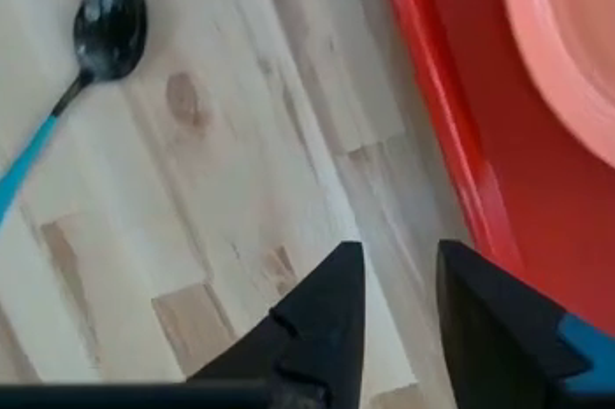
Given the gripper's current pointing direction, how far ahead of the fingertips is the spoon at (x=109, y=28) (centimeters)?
Ignoring sideways offset, the spoon at (x=109, y=28) is ahead of the fingertips along the tool axis by 20.1 cm.
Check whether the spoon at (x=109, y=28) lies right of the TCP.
nope
